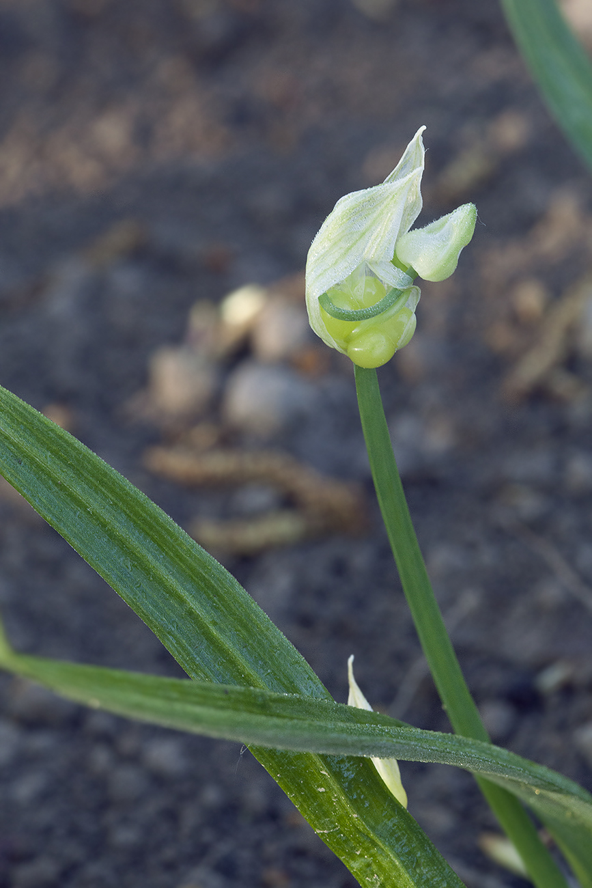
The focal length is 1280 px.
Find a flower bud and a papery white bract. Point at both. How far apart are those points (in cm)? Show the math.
Flower bud: pixel (438, 243), depth ~ 10.7 cm
Papery white bract: pixel (379, 263), depth ~ 10.9 cm
Gap in the image plane ~ 0.5 cm
Depth gap = 10.9 - 10.7 = 0.2 cm
Straight-line distance = sqrt(gap in the image plane**2 + depth gap**2) = sqrt(0.5**2 + 0.2**2) = 0.5 cm
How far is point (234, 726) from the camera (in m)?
0.091
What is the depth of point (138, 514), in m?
0.115
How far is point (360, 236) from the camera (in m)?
0.109
